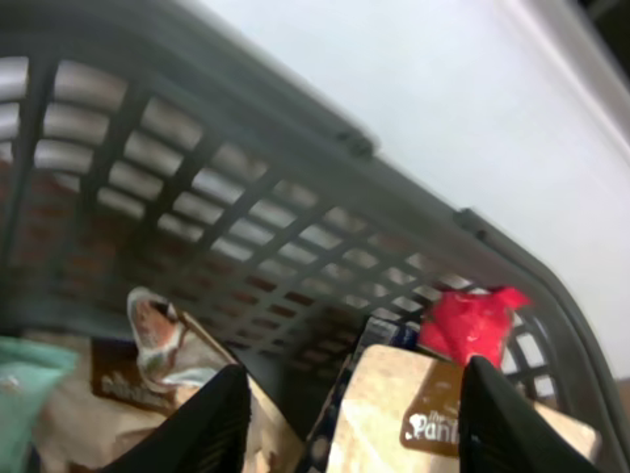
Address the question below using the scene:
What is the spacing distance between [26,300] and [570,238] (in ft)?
1.585

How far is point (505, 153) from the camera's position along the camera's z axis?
1.127ft

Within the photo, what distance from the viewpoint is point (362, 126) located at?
329mm

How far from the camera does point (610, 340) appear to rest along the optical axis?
62.9cm

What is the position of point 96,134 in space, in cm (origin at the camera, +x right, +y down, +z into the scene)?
(-10.1, -4.7, 20.0)

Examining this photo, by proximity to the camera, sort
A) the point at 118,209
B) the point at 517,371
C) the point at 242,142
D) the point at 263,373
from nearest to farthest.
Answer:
the point at 242,142 → the point at 118,209 → the point at 517,371 → the point at 263,373

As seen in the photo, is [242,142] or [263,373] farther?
[263,373]

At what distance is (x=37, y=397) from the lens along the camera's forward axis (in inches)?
11.39

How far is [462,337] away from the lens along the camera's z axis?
0.286 metres

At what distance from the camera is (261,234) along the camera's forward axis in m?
0.267

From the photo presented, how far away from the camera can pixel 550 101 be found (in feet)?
1.001

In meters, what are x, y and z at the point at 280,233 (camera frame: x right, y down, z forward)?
(-0.021, -0.002, 0.266)

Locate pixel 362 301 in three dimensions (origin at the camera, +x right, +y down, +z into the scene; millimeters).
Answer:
(38, 51, 331)

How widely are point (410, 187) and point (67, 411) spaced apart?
0.902 feet

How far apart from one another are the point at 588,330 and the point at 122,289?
35.7 cm

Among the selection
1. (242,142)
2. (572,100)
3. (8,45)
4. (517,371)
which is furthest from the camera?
(517,371)

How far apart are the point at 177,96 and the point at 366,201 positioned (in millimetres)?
114

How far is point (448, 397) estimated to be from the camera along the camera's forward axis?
0.273 meters

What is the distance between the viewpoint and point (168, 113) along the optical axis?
0.193 metres

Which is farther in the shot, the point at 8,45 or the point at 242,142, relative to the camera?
the point at 242,142

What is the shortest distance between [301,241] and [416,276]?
3.60 inches

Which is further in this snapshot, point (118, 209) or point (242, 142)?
point (118, 209)

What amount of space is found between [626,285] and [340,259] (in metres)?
0.418
